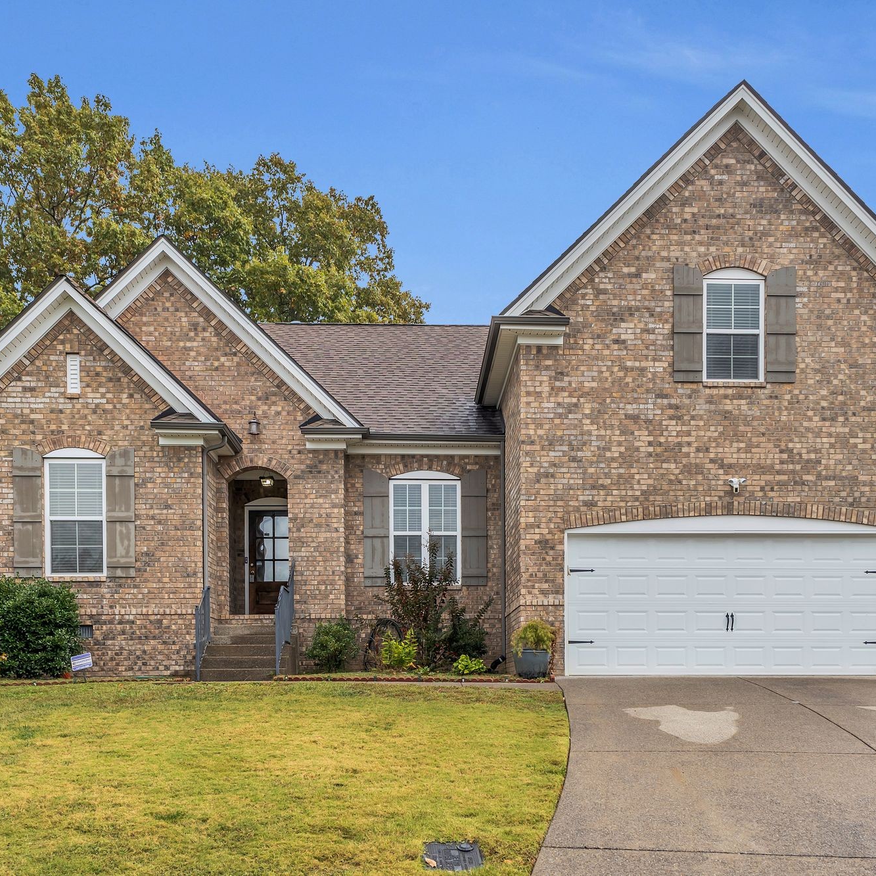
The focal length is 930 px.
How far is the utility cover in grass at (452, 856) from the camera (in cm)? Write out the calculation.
Edge pixels: (422, 855), (483, 856)
Actual span ≈ 38.7 cm
Span in pixels = sqrt((483 - 422)^2 + (856 - 855)^2) = 61 px
Depth = focal length * actual span / span in pixels = 930 * 38.7 / 61 = 590.0 cm
